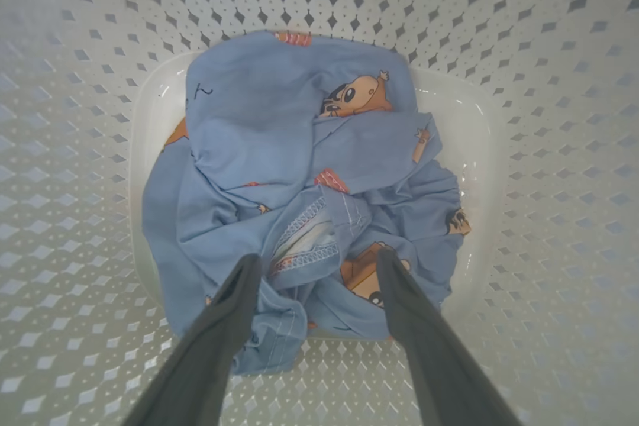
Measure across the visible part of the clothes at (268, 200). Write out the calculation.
Real span ≈ 16.1 cm
Edges: (144, 236), (439, 152)
Apparent span = √((439 − 144)² + (236 − 152)²) = 307 px
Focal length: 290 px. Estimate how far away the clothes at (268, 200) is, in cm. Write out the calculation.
Depth = focal length × real span / apparent span = 290 × 16.1 / 307 = 15.2 cm
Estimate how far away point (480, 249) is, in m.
0.178
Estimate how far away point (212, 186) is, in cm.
14.6
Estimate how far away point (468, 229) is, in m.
0.164
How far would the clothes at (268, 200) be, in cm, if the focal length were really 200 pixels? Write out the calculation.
Depth = focal length × real span / apparent span = 200 × 16.1 / 307 = 10.5 cm
